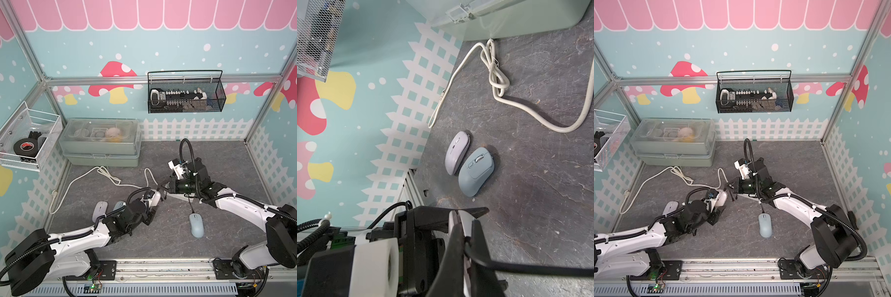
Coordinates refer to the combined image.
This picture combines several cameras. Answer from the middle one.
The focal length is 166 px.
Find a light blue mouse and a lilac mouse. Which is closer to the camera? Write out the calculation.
Light blue mouse: pixel (476, 171), depth ≈ 33.1 cm
Lilac mouse: pixel (456, 153), depth ≈ 41.3 cm
Compare the depths: 33.1 < 41.3
Answer: light blue mouse
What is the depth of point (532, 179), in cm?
26.4
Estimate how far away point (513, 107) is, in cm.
32.8
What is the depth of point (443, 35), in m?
0.607
